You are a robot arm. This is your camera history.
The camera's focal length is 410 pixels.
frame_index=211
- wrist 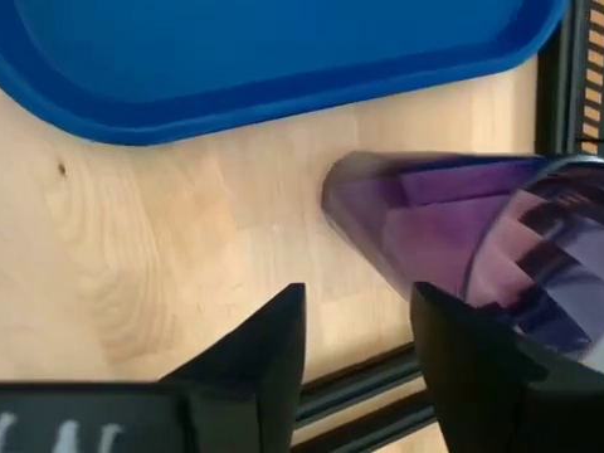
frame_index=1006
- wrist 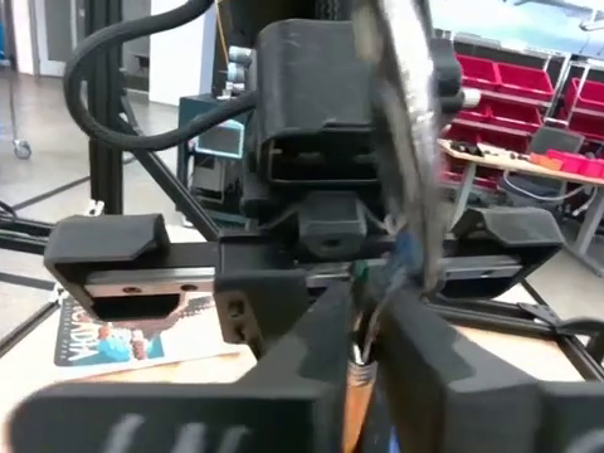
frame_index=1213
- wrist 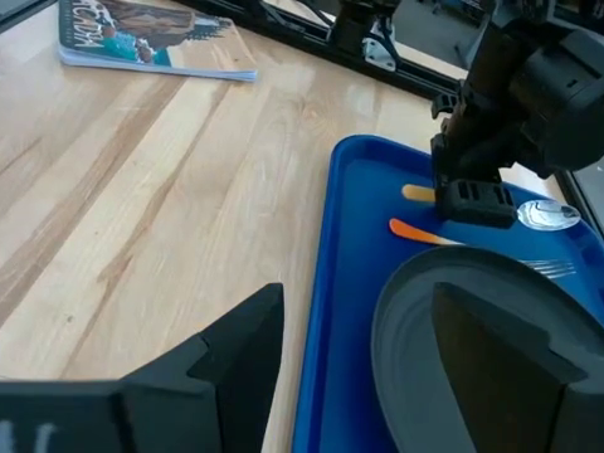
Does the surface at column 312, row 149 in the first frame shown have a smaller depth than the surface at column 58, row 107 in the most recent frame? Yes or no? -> Yes
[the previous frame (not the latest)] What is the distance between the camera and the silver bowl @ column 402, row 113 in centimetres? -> 7.7 centimeters
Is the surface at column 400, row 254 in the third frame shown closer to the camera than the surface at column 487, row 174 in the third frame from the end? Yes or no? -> No
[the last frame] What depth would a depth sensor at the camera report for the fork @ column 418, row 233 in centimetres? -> 40.9 centimeters
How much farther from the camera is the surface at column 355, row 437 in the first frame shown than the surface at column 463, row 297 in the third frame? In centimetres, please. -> 22.0 centimeters
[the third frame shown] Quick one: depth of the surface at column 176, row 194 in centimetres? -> 34.8 centimeters
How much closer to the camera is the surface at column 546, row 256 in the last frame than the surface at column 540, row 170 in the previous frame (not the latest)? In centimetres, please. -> 235.1 centimeters
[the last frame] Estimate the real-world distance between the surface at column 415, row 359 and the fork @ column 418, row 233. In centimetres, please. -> 14.4 centimeters
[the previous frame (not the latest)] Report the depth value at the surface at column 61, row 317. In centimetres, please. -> 48.6 centimeters
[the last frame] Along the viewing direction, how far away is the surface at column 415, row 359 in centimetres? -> 30.5 centimeters
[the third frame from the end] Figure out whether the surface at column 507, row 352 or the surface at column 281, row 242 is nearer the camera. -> The surface at column 507, row 352
